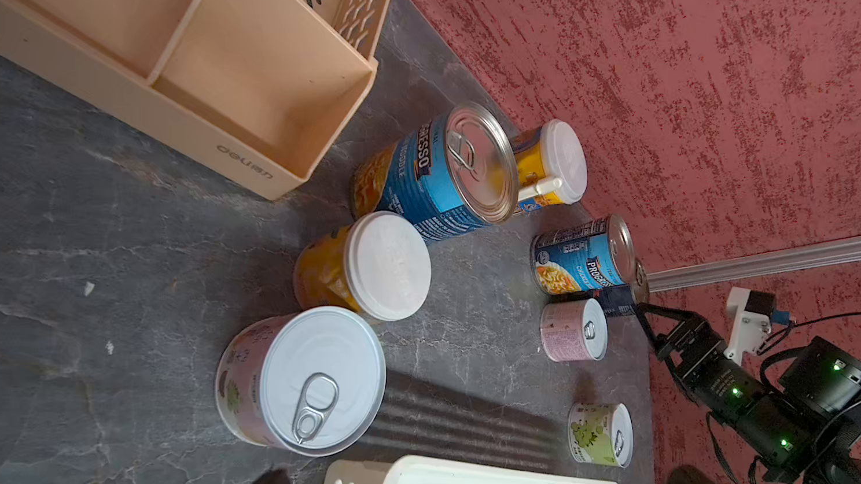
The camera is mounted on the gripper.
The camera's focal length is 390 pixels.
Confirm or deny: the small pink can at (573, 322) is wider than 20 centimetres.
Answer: No
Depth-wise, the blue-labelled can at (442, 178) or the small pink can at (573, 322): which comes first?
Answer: blue-labelled can
